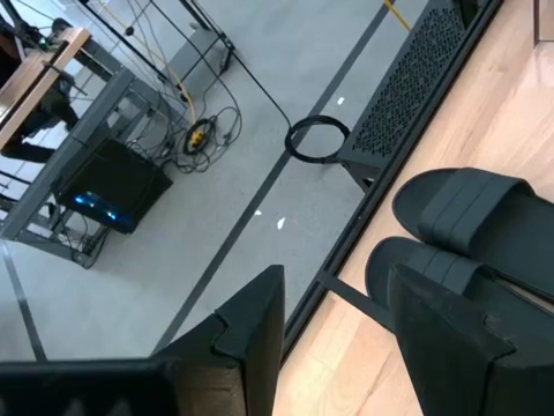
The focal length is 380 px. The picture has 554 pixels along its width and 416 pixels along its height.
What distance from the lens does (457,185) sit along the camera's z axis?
14.82 inches

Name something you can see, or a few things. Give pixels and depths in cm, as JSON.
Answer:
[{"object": "black slides", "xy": [529, 242], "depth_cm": 33.2}]

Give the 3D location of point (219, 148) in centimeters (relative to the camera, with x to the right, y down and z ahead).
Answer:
(-37.0, -38.8, 247.9)

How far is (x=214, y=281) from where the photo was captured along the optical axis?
76.30 inches

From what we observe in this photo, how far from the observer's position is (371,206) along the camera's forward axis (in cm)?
51.0

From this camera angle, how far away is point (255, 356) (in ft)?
0.22

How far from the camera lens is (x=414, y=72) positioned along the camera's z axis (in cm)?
96.5

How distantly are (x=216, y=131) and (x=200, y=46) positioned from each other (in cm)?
89.2

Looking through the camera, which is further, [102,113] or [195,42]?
[195,42]

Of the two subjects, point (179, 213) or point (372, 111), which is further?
point (179, 213)

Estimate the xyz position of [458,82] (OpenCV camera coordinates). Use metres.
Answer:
(0.268, -0.185, 0.534)

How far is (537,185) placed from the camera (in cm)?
39.6

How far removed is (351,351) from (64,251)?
2692 mm

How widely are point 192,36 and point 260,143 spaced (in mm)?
1452

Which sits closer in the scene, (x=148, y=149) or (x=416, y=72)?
(x=416, y=72)

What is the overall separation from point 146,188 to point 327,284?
87.83 inches

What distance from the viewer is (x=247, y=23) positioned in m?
3.12

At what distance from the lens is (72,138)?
7.462ft
